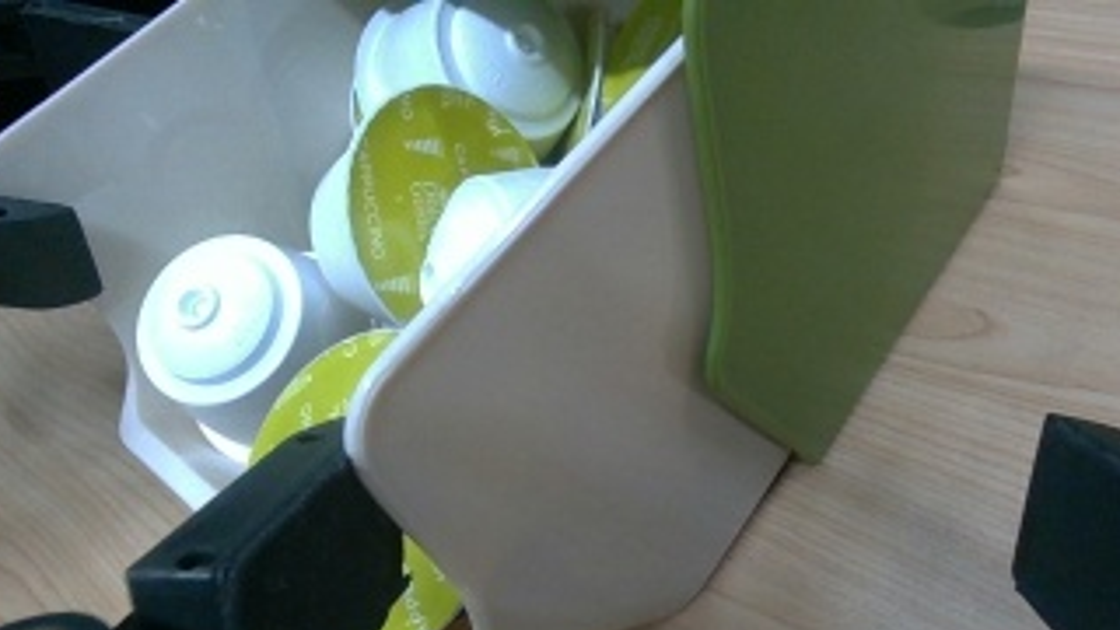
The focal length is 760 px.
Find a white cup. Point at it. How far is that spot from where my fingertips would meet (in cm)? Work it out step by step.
Where the fingertips would meet: at (692, 463), depth: about 11.2 cm
White cup: at (243, 316), depth: about 15.7 cm
Forward = object depth - fingertip depth = 15.7 - 11.2 = 4.5 cm
Right of the fingertips: about -9.0 cm
Down from the fingertips: about -2.8 cm
Distance = sqrt(forward^2 + right^2 + down^2) = sqrt(4.5^2 + (-9.0)^2 + (-2.8)^2) = 10.4 cm
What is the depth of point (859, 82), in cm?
13.3
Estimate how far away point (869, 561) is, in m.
0.17
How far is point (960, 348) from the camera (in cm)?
19.9
